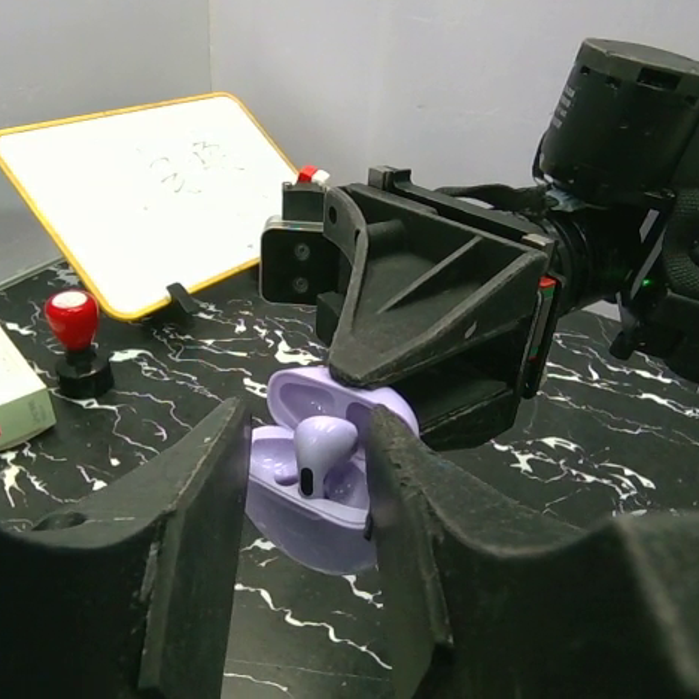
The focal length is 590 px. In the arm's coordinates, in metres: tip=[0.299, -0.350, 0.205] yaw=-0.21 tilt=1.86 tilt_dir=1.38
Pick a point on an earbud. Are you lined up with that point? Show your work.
Earbud: pixel (325, 438)
Going straight down, the gripper lands at: (302, 463)
Offset right in the image: about 0.005 m
Offset up in the image: about -0.004 m
Image right, in the arm's axes = (cos(yaw), sin(yaw)) = (cos(-0.21), sin(-0.21)) = (0.978, -0.208)
Image up, in the arm's axes = (-sin(yaw), cos(yaw)) = (0.208, 0.978)
Move = offset right * image right + offset up * image up = 0.005 * (0.978, -0.208) + (-0.004) * (0.208, 0.978) = (0.004, -0.005) m
Goal = tip + move = (0.299, -0.350) + (0.004, -0.005) = (0.303, -0.355) m
Distance to move = sqrt(0.004^2 + (-0.005)^2) = 0.006 m
Lined up (within 0.02 m)? 0.006 < 0.02, so yes
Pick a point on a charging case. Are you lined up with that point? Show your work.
Charging case: pixel (318, 531)
Going straight down, the gripper lands at: (302, 463)
Offset right in the image: about 0.005 m
Offset up in the image: about -0.016 m
Image right, in the arm's axes = (cos(yaw), sin(yaw)) = (cos(-0.21), sin(-0.21)) = (0.978, -0.208)
Image up, in the arm's axes = (-sin(yaw), cos(yaw)) = (0.208, 0.978)
Move = offset right * image right + offset up * image up = 0.005 * (0.978, -0.208) + (-0.016) * (0.208, 0.978) = (0.002, -0.017) m
Goal = tip + move = (0.299, -0.350) + (0.002, -0.017) = (0.301, -0.367) m
Distance to move = sqrt(0.002^2 + (-0.017)^2) = 0.017 m
Lined up (within 0.02 m)? 0.017 < 0.02, so yes
